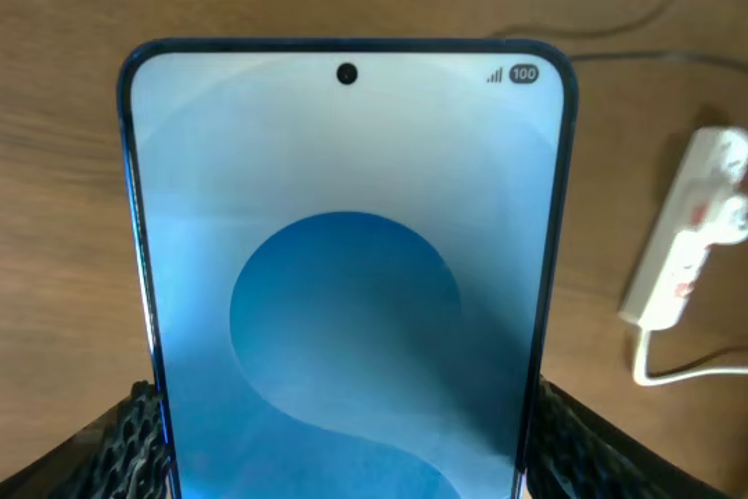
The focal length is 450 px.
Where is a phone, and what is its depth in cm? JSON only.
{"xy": [345, 164], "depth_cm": 7.6}
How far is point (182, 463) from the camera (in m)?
0.092
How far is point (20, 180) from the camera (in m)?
0.261
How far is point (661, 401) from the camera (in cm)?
55.6
